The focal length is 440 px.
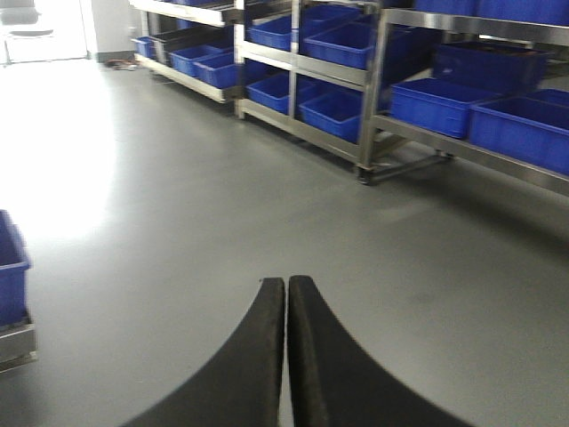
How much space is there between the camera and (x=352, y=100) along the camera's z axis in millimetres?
2828

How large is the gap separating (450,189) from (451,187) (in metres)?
0.03

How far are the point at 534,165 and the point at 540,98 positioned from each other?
1.971 feet

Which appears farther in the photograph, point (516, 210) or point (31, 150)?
point (31, 150)

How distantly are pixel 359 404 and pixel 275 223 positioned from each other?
1.97 metres

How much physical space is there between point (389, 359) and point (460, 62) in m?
1.65

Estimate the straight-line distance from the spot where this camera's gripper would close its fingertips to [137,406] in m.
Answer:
1.22

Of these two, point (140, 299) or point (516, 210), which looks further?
point (516, 210)

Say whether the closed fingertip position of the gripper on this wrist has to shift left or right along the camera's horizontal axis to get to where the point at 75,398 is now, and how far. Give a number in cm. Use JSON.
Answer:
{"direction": "left", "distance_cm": 55.3}

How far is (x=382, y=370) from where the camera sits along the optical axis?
0.07 metres

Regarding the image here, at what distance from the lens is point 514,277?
173.0 cm

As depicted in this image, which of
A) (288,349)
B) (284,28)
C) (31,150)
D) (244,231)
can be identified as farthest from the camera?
(284,28)

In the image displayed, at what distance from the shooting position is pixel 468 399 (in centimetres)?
122.0

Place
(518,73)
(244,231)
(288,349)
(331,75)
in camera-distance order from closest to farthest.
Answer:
1. (288,349)
2. (244,231)
3. (518,73)
4. (331,75)

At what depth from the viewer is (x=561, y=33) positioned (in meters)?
1.51

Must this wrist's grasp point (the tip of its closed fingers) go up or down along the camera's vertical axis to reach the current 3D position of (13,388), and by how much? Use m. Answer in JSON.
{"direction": "down", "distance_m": 0.480}

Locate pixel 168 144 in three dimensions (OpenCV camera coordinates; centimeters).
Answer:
(-77.0, -36.4, 292.5)

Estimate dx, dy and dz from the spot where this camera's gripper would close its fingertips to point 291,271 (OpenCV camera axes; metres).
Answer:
(0.026, 0.251, 1.583)

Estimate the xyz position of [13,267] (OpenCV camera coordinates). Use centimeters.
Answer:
(-65.7, 16.5, 107.7)

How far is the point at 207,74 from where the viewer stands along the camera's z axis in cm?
345.4

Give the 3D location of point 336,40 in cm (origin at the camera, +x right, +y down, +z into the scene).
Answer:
(31.3, -95.8, 266.1)

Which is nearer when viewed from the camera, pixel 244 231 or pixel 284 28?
pixel 244 231

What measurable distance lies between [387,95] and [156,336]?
1.64 meters

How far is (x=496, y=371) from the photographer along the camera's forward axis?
1311 millimetres

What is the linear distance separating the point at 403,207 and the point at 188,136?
5.251 ft

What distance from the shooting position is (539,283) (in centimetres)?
170.1

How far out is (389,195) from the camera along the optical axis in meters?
2.34
